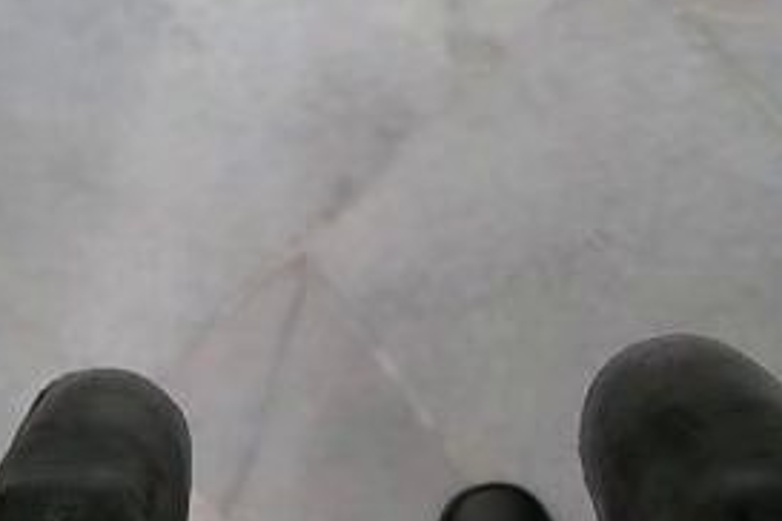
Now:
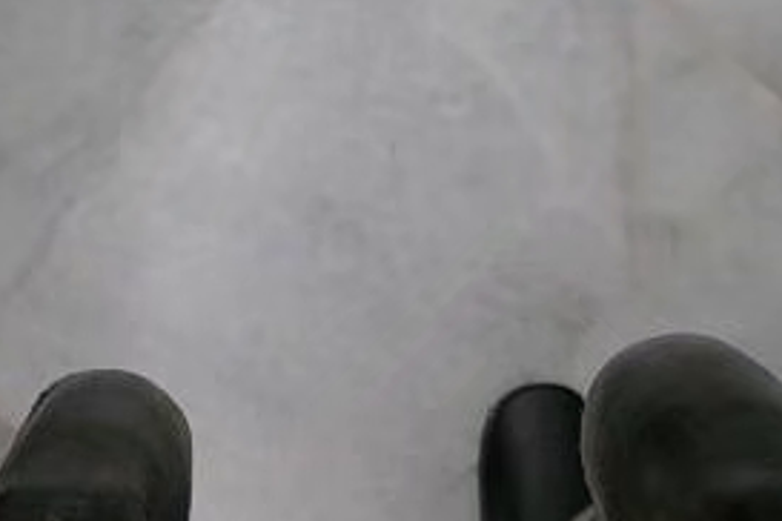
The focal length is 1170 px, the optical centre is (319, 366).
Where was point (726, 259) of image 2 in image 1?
[542, 78]
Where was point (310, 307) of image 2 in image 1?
[144, 104]
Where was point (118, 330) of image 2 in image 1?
out of view
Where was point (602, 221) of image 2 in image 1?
[428, 36]
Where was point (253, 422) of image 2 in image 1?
[80, 212]
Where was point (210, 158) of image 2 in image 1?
out of view
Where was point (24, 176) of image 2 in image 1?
out of view
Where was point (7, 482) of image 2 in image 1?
on the gripper
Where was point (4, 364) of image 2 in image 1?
out of view
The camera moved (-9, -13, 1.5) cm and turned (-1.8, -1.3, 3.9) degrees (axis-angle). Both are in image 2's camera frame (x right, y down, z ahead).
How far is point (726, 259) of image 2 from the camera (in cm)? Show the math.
Match in image 1: (542, 78)
Lens distortion: small
With the camera's turn undone = (542, 78) rotated by (1.8, 1.3, -3.9) degrees = (550, 22)
Shift in y = 22 − 259 = -237 px
Pixels from centre = 22 − 366 = -344 px
Depth = (focal length × move down − pixels from centre × move ahead) ÷ shift = (1170 × (-13) − (-344) × 1.5) ÷ (-237) = (-15210 − (-516)) ÷ (-237) = -14694 ÷ (-237) = 62.0 cm
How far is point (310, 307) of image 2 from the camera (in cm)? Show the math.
Match in image 1: (144, 104)
Lens distortion: small
With the camera's turn undone = (144, 104) rotated by (1.8, 1.3, -3.9) degrees = (151, 78)
Shift in y = 78 − 307 = -229 px
Pixels from centre = 78 − 366 = -288 px
Depth = (focal length × move down − pixels from centre × move ahead) ÷ shift = (1170 × (-13) − (-288) × 1.5) ÷ (-229) = (-15210 − (-432)) ÷ (-229) = -14778 ÷ (-229) = 64.5 cm
